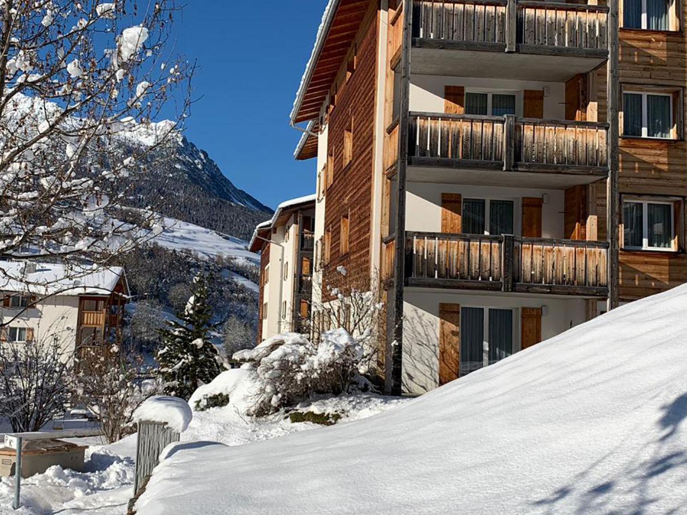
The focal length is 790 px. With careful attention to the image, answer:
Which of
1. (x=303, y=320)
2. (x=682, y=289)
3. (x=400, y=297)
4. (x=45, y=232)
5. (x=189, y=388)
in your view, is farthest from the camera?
(x=189, y=388)

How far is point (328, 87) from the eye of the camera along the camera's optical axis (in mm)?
28361

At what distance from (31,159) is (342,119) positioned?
1752 centimetres

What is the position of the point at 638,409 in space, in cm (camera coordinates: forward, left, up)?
(395, -139, -72)

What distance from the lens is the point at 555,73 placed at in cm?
1896

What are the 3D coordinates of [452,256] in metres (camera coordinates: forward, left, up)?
(16.87, -2.25, 0.02)

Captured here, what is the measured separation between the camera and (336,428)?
7121 mm

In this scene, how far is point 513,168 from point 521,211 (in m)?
2.24

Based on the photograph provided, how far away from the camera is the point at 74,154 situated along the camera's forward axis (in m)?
8.02

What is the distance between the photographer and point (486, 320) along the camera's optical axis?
18500 mm

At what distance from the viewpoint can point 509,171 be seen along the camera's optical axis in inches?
678

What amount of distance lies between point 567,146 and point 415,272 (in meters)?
4.32

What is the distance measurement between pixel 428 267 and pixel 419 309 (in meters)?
1.61

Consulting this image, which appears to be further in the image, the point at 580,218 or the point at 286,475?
the point at 580,218

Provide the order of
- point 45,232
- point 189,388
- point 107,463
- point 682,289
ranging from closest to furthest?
point 682,289, point 45,232, point 107,463, point 189,388

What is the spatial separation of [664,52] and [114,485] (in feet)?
52.0

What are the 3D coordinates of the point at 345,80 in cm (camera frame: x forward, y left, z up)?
(2518, -4, 563)

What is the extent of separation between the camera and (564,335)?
6863mm

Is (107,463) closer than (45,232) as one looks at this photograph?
No

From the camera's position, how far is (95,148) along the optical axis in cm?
824

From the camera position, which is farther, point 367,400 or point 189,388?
point 189,388

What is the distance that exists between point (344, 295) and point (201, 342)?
13.9 metres

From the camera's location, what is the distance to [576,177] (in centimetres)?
1802
